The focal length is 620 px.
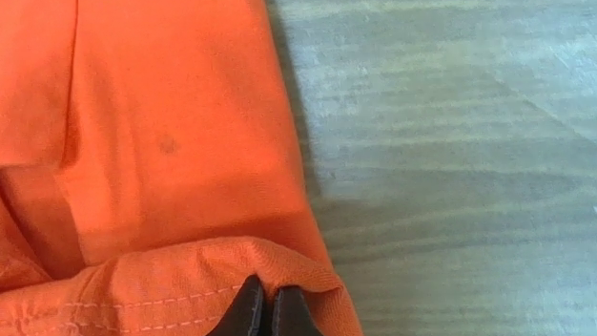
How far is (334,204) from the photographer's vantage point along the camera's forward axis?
0.199m

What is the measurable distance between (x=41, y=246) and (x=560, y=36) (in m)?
0.177

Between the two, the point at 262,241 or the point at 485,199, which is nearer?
the point at 262,241

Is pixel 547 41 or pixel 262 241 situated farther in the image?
pixel 547 41

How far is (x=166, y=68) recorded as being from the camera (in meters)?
0.193

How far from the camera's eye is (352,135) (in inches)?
7.65

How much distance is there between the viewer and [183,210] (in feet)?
0.647

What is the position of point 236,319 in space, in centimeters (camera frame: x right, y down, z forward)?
(-1.1, 2.7, 11.1)

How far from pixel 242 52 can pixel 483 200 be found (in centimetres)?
8.5

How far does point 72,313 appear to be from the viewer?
0.549 ft

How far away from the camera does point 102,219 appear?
202mm

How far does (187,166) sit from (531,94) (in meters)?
0.105

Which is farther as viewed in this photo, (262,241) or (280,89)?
(280,89)

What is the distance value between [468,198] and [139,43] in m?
0.111

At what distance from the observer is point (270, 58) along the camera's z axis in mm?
188

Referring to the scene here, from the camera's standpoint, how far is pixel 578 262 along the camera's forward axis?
18.7 centimetres

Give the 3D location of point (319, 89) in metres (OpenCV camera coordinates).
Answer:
(0.006, -0.024, 0.195)

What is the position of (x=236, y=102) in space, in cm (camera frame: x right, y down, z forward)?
(-1.9, -1.9, 18.9)

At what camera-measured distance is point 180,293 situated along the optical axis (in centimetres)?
16.1

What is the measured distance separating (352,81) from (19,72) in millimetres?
103

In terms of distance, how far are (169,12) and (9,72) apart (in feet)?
0.176
